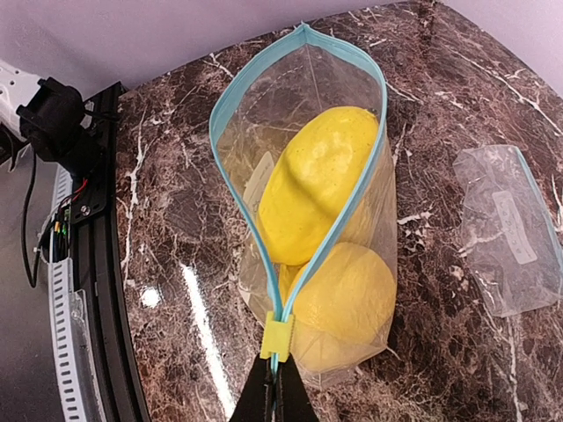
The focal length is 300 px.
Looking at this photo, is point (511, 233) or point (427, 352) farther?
point (511, 233)

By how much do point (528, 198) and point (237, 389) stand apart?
14.56 inches

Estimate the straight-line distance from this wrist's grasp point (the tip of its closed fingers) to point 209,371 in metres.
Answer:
0.192

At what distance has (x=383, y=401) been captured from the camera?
210mm

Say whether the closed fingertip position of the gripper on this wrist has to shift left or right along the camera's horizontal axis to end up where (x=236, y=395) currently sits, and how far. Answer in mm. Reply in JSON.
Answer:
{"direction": "left", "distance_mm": 34}

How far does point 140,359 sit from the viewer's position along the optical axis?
0.263 meters

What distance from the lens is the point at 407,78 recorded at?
1.224 ft

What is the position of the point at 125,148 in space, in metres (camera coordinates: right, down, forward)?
(-0.222, -0.095, 0.409)

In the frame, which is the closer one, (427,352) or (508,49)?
(427,352)

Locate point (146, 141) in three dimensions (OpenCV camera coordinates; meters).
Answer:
(-0.184, -0.101, 0.404)

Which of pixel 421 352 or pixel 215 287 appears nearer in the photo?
pixel 421 352

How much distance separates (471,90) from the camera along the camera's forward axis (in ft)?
1.133

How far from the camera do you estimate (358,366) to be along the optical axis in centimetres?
22.9

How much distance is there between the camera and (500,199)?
26.9 centimetres

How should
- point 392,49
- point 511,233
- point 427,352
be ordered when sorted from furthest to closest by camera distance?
point 392,49
point 511,233
point 427,352

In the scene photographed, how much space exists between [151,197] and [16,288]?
0.273 metres

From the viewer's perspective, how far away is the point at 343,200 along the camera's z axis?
0.157m

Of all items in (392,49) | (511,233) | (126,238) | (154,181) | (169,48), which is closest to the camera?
(511,233)

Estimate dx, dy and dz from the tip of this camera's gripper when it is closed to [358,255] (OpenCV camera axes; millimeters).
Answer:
(49, -26, 77)

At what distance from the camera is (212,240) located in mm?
311

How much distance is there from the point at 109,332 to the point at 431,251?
0.346 m

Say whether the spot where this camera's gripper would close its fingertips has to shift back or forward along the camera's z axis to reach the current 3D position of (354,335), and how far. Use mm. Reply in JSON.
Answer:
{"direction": "forward", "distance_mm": 68}

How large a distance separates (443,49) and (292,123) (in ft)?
0.999

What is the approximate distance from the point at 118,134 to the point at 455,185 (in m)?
0.478

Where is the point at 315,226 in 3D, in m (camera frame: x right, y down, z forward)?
(0.023, 0.008, 0.167)

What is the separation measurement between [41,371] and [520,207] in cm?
60.5

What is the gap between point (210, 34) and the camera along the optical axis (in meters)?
0.492
